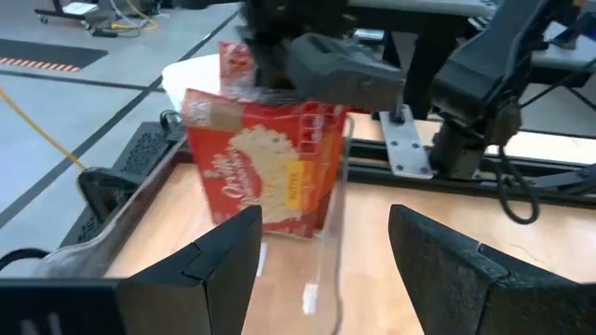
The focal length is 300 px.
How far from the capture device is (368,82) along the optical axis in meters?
0.137

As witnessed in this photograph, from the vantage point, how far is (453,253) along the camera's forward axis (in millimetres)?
70

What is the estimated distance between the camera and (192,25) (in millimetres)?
3445

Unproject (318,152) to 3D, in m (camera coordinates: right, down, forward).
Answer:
(0.013, -0.013, 0.221)

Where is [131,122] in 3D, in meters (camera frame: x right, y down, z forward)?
(-1.095, -0.311, 1.944)

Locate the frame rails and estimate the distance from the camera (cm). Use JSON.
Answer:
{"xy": [523, 169], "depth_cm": 39.4}

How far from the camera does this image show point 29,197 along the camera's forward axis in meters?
1.438

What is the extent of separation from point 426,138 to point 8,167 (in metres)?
2.067

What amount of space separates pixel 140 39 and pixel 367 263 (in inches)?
138.60

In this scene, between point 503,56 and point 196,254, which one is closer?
point 196,254

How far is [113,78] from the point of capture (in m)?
2.344

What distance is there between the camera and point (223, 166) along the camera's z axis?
245 mm

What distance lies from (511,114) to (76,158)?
196.1 centimetres

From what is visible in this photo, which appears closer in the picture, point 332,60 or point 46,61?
point 332,60

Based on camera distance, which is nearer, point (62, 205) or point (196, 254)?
point (196, 254)

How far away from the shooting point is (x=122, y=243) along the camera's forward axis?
294mm

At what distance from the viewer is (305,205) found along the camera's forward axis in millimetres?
256

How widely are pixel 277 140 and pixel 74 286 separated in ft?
0.615
